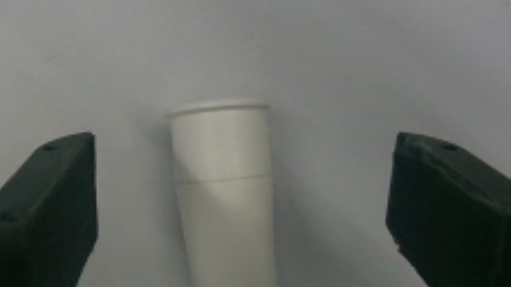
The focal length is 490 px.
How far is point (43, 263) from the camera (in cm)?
7.0
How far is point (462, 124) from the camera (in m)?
0.14
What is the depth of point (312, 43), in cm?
13.8
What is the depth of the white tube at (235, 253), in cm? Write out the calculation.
Real size ~ 2.1 cm
Edges: (187, 256), (274, 251)
Size in pixels = sqrt((274 - 187)**2 + (256 - 251)**2) = 87 px
Distance = focal length * real size / size in pixels = 490 * 2.1 / 87 = 11.8 cm
